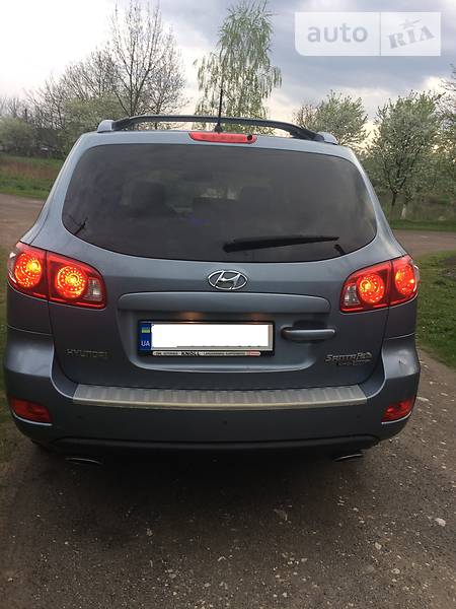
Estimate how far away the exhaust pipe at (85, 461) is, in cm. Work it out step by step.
Edge pixels: (65, 458), (101, 462)
Physical span ≈ 16.2 cm
Span in pixels = √((101 − 65)² + (462 − 458)²) = 36 px
Focal length ≈ 510 px
Distance = focal length × physical span ÷ span in pixels = 510 × 16.2 ÷ 36 = 229.5 cm
